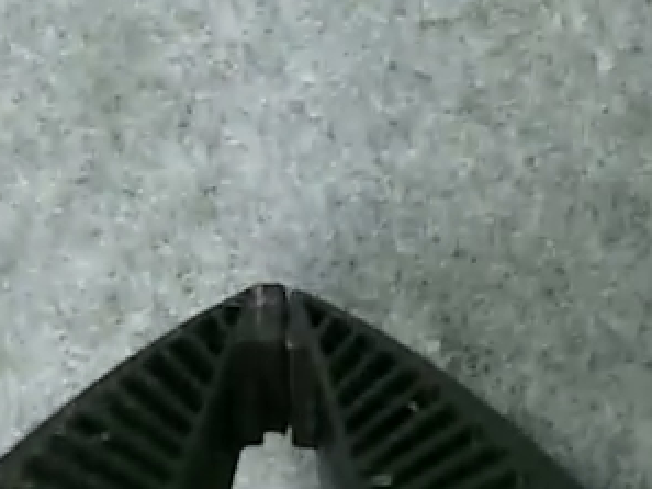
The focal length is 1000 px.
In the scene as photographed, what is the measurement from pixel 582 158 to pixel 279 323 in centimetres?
4.4

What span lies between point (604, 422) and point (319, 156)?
0.161 feet

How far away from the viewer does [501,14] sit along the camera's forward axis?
0.130 meters

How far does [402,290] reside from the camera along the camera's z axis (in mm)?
131

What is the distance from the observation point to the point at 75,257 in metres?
0.136

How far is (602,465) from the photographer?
12.7 cm

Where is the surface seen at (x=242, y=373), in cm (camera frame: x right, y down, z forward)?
(-1.0, 1.5, 11.6)

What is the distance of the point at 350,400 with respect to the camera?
110 mm

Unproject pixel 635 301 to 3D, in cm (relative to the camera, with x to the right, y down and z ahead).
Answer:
(3.9, 0.7, 12.8)

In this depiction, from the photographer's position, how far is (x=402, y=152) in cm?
13.1

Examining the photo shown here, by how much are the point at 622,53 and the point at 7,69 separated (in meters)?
0.083

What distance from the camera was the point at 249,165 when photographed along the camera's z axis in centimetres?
13.3

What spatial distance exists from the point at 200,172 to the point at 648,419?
0.214ft

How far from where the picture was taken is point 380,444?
0.330 feet

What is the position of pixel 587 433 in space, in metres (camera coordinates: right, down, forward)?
(0.032, 0.023, 0.128)

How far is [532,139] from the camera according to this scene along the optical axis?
0.129m
